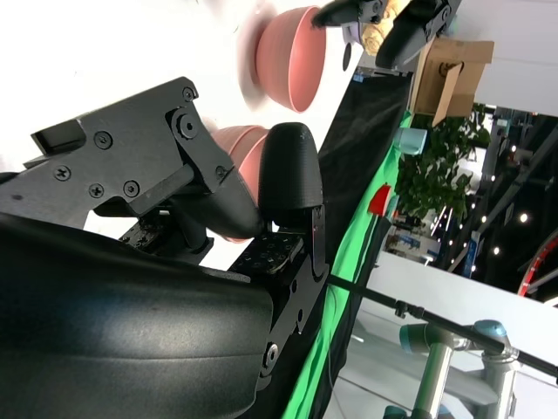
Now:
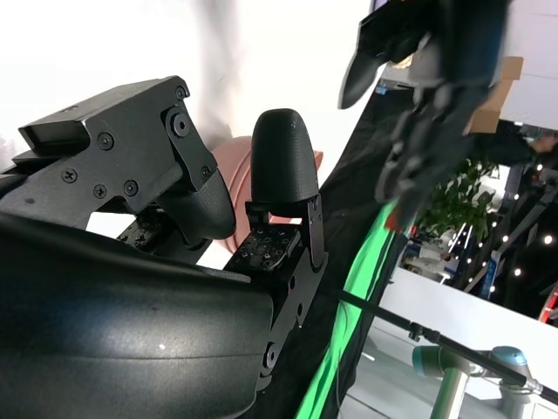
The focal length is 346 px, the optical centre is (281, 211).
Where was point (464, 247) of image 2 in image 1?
[445, 229]
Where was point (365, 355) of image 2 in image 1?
[355, 338]
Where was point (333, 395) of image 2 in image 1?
[326, 376]
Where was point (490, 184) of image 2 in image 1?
[468, 167]
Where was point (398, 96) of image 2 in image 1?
[375, 83]
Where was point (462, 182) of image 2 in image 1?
[441, 166]
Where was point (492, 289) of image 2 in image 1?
[473, 268]
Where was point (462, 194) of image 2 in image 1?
[441, 177]
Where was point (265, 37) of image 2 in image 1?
[246, 32]
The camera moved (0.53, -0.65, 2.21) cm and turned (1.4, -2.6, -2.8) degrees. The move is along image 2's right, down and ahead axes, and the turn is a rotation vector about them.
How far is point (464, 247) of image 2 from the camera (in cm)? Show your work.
Same point in image 1: (445, 229)
Lens distortion: small
With the camera's turn undone = (445, 229) rotated by (-1.4, 2.6, 2.8) degrees = (464, 247)
Shift in x = 464 - 464 = 0 px, too small to triangulate
Depth by eye ~ 449.6 cm
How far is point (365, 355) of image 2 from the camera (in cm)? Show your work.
Same point in image 1: (355, 338)
Lens distortion: small
With the camera's turn undone = (355, 338) rotated by (-1.4, 2.6, 2.8) degrees = (366, 353)
Shift in y = 353 - 355 = -2 px, too small to triangulate
Depth by eye ~ 162.4 cm
